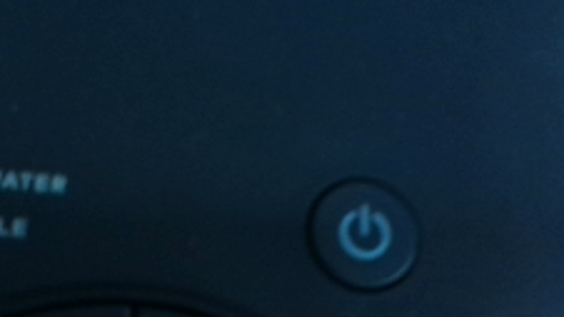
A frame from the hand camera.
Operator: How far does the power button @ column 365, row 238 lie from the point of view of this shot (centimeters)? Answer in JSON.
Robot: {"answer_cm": 8.1}
